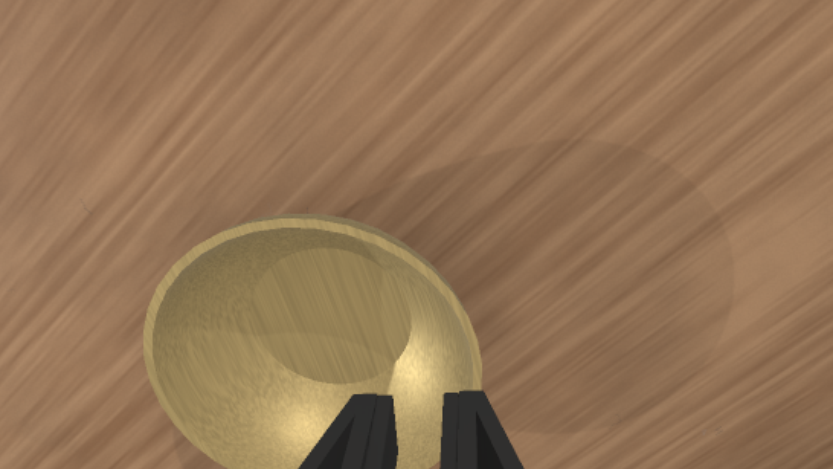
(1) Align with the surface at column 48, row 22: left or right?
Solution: left
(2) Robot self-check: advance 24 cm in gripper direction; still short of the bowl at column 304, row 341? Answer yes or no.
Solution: no
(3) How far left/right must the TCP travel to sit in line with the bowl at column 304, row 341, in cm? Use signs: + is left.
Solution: 5.5
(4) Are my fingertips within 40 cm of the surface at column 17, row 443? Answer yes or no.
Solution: yes
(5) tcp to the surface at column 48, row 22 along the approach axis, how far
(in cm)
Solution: 14.9
